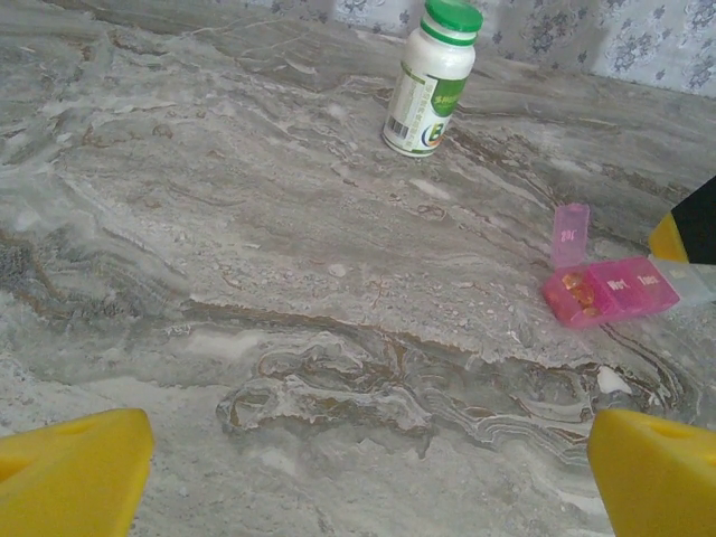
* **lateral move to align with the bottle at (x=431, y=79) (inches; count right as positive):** +1.7
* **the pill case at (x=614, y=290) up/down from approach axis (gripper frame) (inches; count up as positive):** -2.5
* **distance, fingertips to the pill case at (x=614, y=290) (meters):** 0.250
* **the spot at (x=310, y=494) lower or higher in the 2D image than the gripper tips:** lower
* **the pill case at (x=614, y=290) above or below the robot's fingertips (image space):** above
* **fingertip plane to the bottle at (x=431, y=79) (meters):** 0.265
